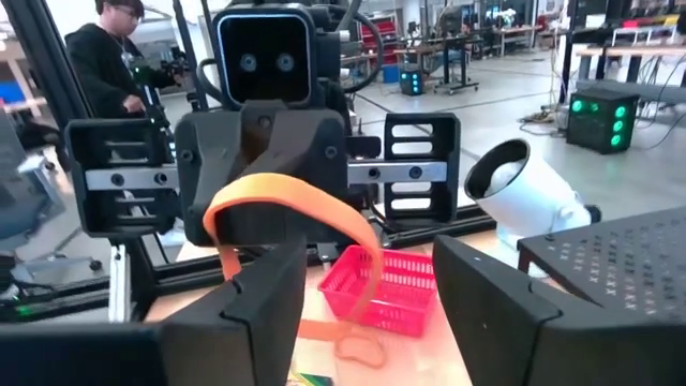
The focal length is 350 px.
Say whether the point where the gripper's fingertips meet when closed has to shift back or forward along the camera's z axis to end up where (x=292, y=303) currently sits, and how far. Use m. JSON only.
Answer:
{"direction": "back", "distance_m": 0.026}

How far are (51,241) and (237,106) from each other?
3512 mm

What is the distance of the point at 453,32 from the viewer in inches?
201.12

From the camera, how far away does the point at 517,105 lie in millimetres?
4387

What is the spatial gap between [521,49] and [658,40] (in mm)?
2726

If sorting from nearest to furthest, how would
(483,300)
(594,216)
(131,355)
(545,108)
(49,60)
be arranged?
(131,355), (483,300), (49,60), (594,216), (545,108)

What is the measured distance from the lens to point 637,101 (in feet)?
9.608

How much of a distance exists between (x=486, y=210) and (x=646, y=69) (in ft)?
13.163

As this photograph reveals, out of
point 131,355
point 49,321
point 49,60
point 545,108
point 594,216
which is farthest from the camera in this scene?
point 545,108

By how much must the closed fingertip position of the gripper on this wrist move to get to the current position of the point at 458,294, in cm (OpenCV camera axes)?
(1.9, 0.8, -2.0)

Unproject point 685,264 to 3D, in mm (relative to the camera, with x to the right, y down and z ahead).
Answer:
(279, 59, 281)

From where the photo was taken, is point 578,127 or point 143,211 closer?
point 143,211

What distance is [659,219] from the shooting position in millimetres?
343

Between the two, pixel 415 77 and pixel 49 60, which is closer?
pixel 49 60

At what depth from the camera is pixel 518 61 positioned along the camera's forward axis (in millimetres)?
5435

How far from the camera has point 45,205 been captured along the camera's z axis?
2.146m

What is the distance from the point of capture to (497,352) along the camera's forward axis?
0.236ft

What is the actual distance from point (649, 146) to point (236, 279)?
4.021 meters

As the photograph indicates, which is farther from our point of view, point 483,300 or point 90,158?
point 90,158

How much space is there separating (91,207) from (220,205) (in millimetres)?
120

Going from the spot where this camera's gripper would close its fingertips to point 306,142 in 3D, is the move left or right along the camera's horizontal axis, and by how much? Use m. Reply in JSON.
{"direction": "left", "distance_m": 0.025}

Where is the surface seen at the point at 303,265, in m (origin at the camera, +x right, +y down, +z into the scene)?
(-0.010, 0.020, 0.093)

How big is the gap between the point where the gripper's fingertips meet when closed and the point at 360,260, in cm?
45.2

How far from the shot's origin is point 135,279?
1.851 ft

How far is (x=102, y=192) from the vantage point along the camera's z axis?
0.565 feet

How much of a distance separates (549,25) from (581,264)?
20.096ft

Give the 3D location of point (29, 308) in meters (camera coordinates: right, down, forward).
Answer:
(-0.527, 0.198, 0.585)
